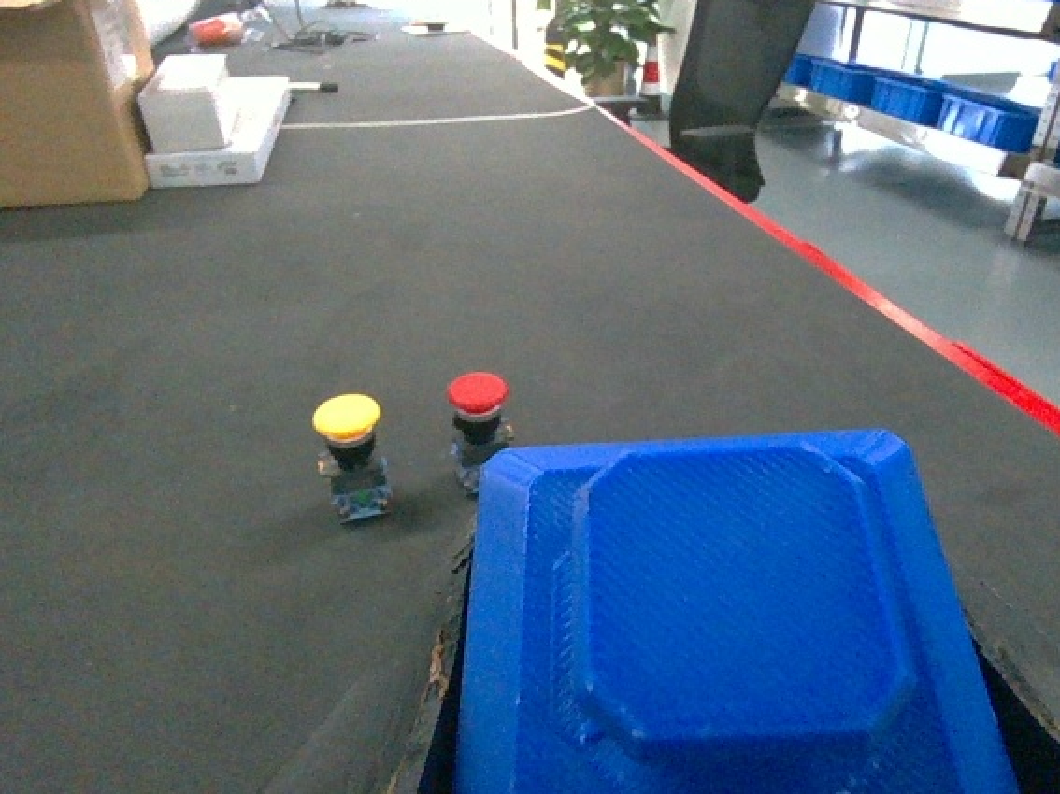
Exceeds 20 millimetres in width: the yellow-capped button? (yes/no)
yes
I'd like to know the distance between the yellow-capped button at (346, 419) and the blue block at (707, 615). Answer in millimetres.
Around 424 millimetres, point to point.
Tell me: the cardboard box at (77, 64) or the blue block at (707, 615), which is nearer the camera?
The blue block, I think.
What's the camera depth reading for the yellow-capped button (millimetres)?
I'd say 454 millimetres.
